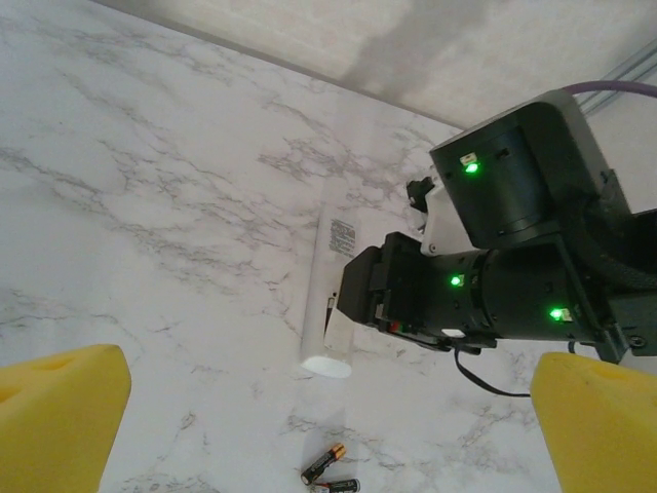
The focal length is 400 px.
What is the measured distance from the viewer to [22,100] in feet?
1.103

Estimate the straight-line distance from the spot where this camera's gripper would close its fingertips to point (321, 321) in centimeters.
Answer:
27.8

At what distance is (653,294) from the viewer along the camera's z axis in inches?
6.25

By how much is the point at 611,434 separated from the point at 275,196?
15.30 inches

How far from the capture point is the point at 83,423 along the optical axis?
80 mm

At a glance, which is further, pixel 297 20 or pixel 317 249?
pixel 297 20

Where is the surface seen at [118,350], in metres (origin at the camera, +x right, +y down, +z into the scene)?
(-0.048, 0.025, 0.093)

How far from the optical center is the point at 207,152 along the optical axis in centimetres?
41.4

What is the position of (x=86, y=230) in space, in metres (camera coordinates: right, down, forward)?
(-0.191, -0.011, 0.317)

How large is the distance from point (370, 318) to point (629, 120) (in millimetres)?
694

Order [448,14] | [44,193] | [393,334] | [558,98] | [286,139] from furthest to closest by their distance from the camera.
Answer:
1. [448,14]
2. [286,139]
3. [44,193]
4. [393,334]
5. [558,98]

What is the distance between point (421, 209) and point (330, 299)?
13.1 centimetres

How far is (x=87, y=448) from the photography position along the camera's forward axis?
0.082 metres

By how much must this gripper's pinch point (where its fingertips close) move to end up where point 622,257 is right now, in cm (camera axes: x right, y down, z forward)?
(12.7, -2.4, 7.7)

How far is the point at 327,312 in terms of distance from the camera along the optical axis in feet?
1.239

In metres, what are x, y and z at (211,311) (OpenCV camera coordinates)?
(-0.098, 0.057, 0.341)

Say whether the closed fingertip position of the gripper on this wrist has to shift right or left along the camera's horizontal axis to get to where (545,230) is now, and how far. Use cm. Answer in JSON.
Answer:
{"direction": "right", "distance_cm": 10.1}

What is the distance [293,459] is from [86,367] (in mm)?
282

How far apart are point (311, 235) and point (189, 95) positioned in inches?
8.00

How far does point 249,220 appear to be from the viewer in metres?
0.403

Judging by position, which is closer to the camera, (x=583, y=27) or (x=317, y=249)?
(x=317, y=249)

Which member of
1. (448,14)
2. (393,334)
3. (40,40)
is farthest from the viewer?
(448,14)

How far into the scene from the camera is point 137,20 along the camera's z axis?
44.5 centimetres

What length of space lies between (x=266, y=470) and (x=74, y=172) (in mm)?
287

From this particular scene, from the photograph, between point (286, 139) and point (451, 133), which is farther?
point (451, 133)

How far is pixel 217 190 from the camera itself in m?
0.399

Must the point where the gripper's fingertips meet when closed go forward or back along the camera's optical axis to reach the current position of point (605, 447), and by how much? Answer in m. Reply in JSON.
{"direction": "back", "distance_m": 0.023}
